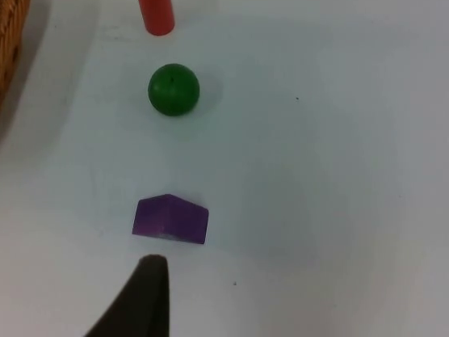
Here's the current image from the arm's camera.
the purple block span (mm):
57
